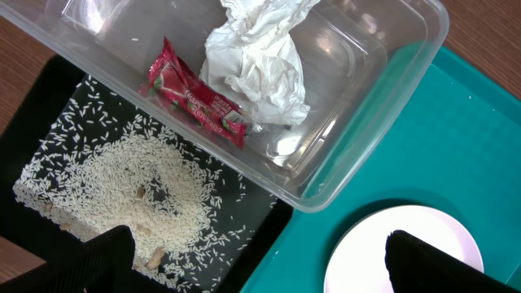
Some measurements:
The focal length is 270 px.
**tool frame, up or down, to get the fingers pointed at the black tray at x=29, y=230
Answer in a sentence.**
In the tool frame, the vertical direction toward the black tray at x=29, y=230 is down.

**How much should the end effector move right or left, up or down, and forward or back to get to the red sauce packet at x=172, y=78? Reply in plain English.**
Estimate: 3.3 in to the left, 0.8 in up and 7.2 in forward.

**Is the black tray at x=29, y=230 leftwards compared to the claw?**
yes

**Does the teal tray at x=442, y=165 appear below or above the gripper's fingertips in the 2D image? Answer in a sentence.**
In the 2D image, the teal tray at x=442, y=165 is above the gripper's fingertips.

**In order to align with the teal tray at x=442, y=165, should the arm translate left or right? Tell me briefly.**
Right, I think.

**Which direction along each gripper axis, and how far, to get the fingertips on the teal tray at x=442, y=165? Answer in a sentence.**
In the end effector's own frame, reaching the teal tray at x=442, y=165 takes a move of 8.4 in to the right, 3.3 in down and 7.8 in forward.

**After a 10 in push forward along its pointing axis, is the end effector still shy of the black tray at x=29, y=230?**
no

